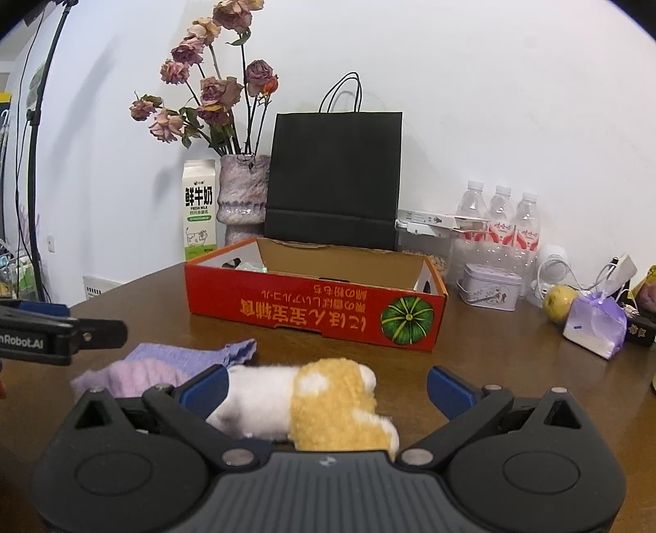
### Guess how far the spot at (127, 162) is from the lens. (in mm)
I'd say 770 millimetres.

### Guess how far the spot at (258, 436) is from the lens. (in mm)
I'd say 172 millimetres.

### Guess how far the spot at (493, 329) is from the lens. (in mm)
I'd say 400 millimetres.

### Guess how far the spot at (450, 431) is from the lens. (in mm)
I'd say 64 millimetres.

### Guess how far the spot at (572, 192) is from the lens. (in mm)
I'd say 479 millimetres.

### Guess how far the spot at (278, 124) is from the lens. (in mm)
I'd say 521 millimetres.

